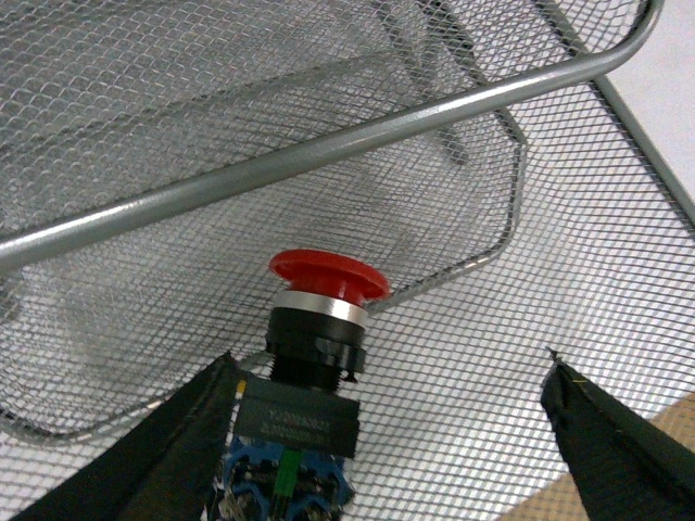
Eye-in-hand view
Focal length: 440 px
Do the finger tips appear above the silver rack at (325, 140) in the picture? no
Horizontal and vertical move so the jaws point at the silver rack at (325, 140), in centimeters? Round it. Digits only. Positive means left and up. 2, 4
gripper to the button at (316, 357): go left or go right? left
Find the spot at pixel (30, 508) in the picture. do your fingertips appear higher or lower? higher
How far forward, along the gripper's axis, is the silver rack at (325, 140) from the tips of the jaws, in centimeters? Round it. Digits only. 5
